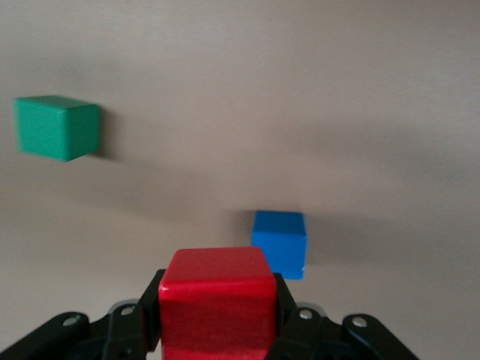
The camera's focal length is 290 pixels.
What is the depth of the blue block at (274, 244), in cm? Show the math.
Actual size ≈ 4.9 cm
Edges: (251, 243), (306, 246)
Apparent size = √((306 − 251)² + (246 − 243)²) = 55 px
Distance = focal length × actual size ÷ apparent size = 290 × 4.9 ÷ 55 = 25.8 cm
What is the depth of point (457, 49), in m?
0.235
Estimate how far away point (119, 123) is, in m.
0.292
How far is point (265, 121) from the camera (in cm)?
27.3
